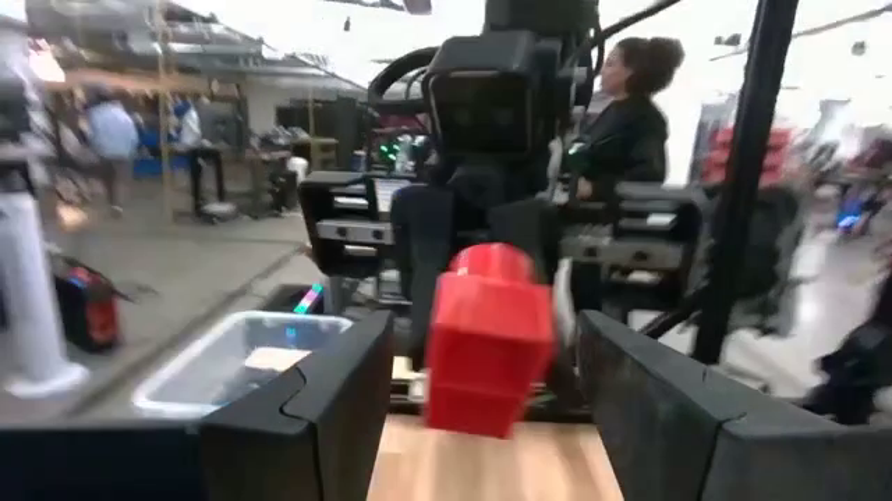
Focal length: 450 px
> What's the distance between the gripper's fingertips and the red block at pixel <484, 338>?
The fingertips are 2 millimetres from the red block at pixel <484, 338>.
